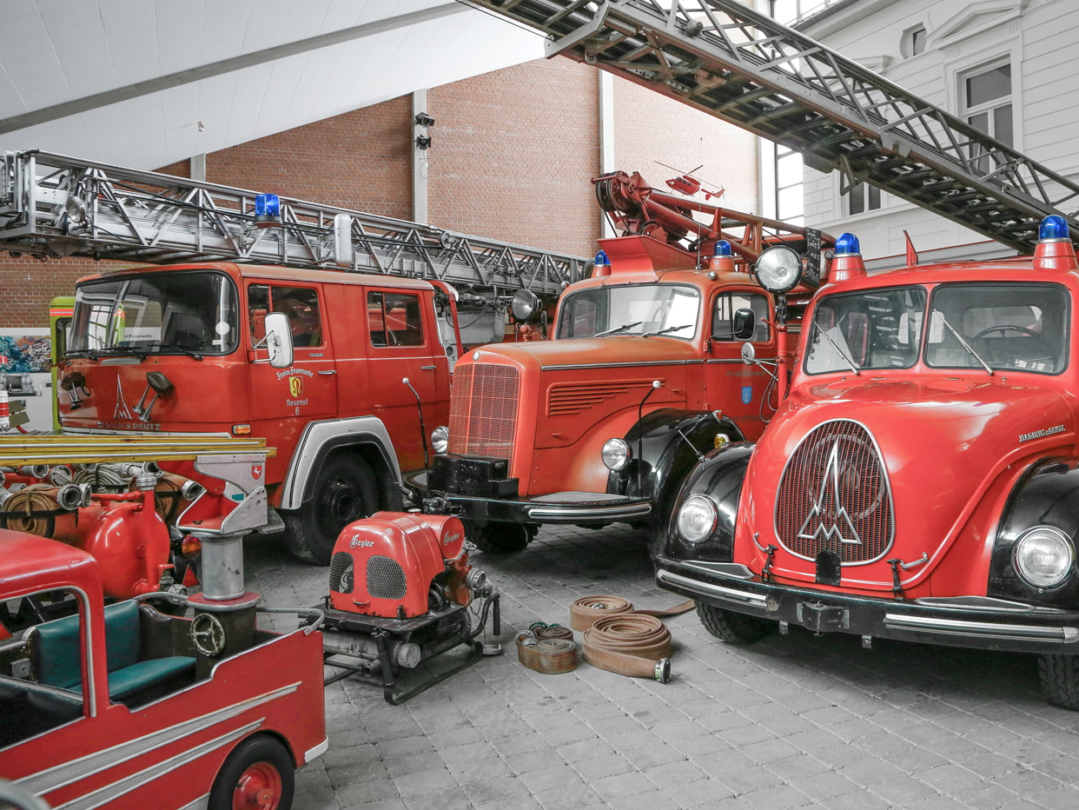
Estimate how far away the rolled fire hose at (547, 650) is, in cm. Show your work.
Opposite edges: (516, 646), (577, 646)
Actual size ~ 31.3 cm
Size in the image = 577 - 516 = 61 px
Focal length ~ 820 px
Depth = focal length * actual size / size in the image = 820 * 31.3 / 61 = 420.8 cm
